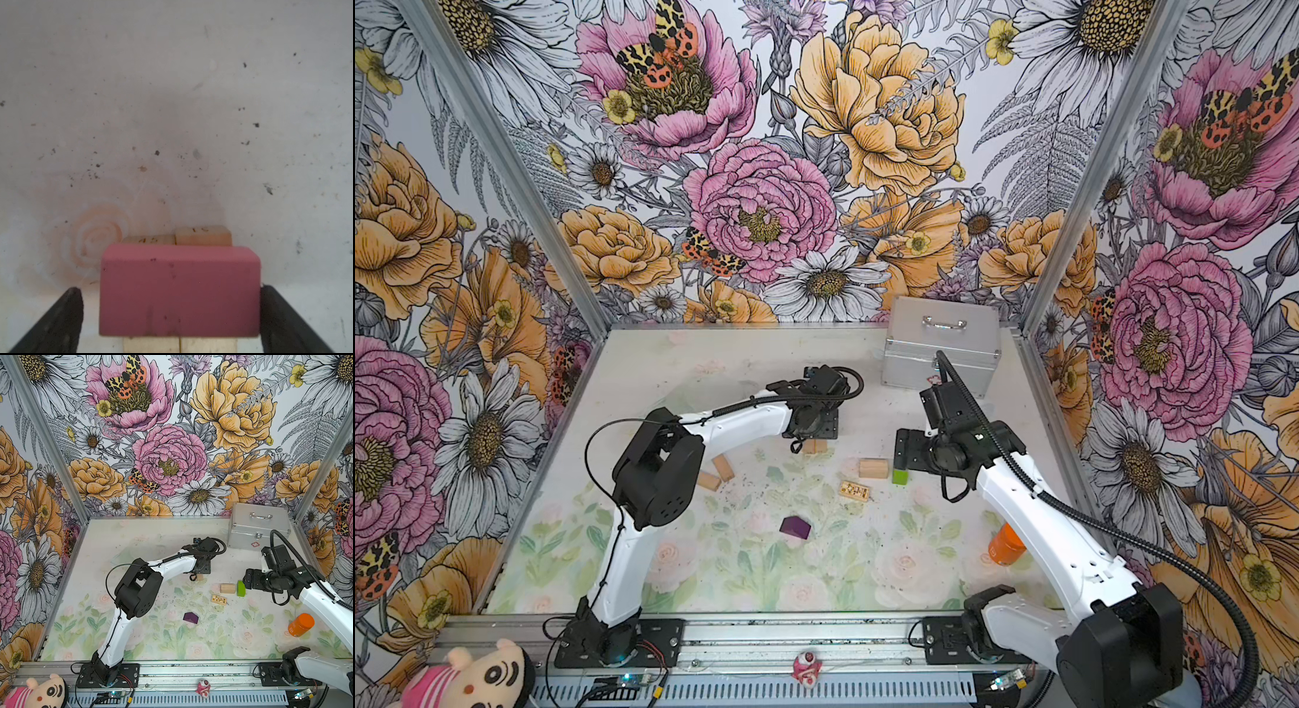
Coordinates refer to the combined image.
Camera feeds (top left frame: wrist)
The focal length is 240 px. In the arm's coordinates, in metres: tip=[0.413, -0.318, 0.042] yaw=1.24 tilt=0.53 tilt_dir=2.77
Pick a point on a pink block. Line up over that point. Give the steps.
Pink block: at (180, 293)
Where the gripper would land: (169, 304)
Gap right in the image ≈ 0.004 m
Gap up in the image ≈ 0.006 m
Image right, in the arm's axes = (cos(yaw), sin(yaw)) = (cos(1.24), sin(1.24)) = (0.325, 0.946)
Image up, in the arm's axes = (-sin(yaw), cos(yaw)) = (-0.946, 0.325)
Move = gap right × image right + gap up × image up = 0.004 × (0.325, 0.946) + 0.006 × (-0.946, 0.325) = (-0.004, 0.006) m
Target = tip + move = (0.413, -0.318) + (-0.004, 0.006) = (0.409, -0.312) m
Length of the move = √((-0.004)² + 0.006²) = 0.007 m
Lined up already (within 0.02 m)? 0.007 < 0.02, so yes
